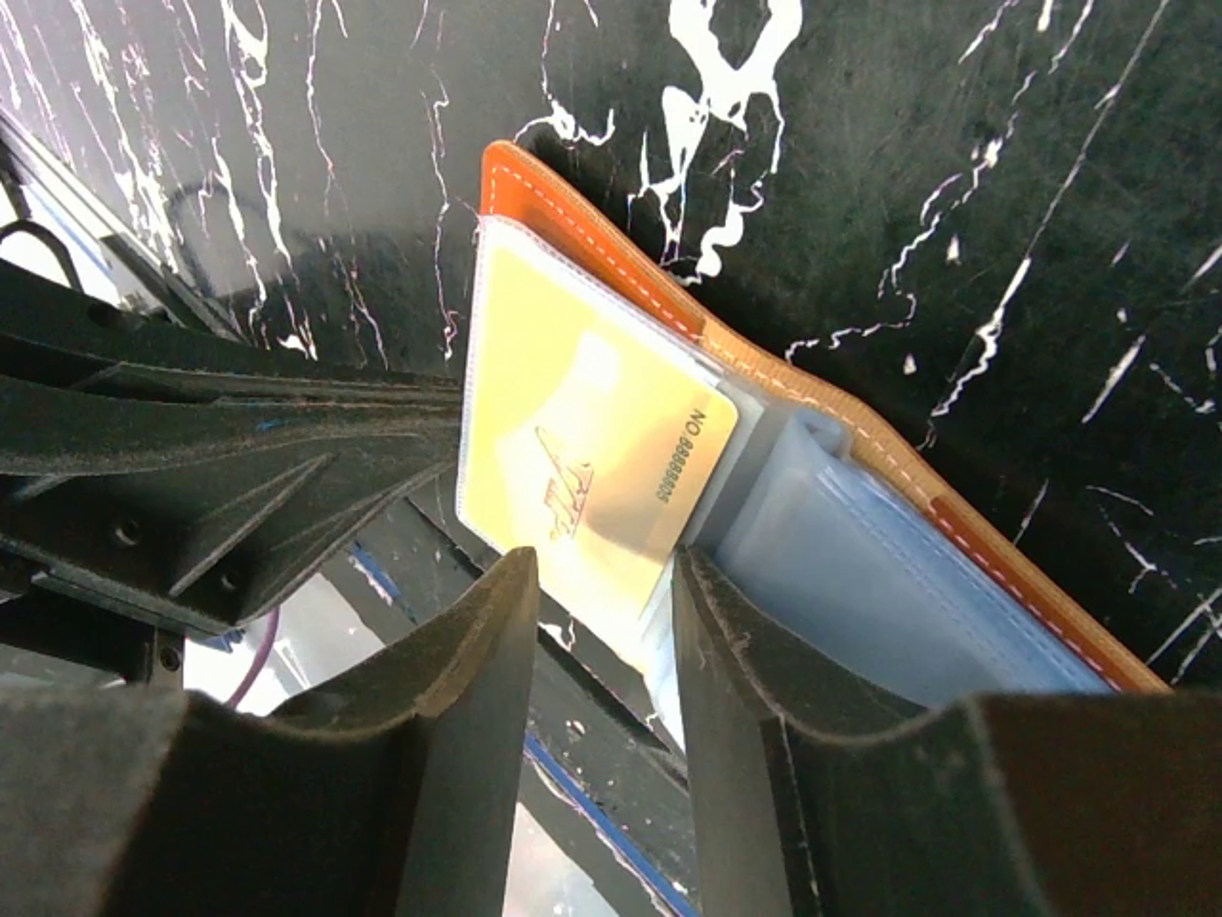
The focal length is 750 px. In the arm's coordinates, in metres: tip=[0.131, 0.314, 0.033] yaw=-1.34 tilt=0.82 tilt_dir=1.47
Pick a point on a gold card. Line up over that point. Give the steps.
Gold card: pixel (596, 421)
Spot straight below the gripper: (631, 547)
Offset right in the image: about -0.008 m
Offset up in the image: about 0.028 m
Image right, in the arm's axes = (cos(yaw), sin(yaw)) = (cos(-1.34), sin(-1.34)) = (0.229, -0.973)
Image up, in the arm's axes = (-sin(yaw), cos(yaw)) = (0.973, 0.229)
Move = offset right * image right + offset up * image up = -0.008 * (0.229, -0.973) + 0.028 * (0.973, 0.229) = (0.025, 0.014) m
New position = tip + move = (0.131, 0.314) + (0.025, 0.014) = (0.156, 0.328) m
Distance to move = sqrt(0.025^2 + 0.014^2) = 0.029 m
Lined up already (within 0.02 m)? 0.029 >= 0.02, so no
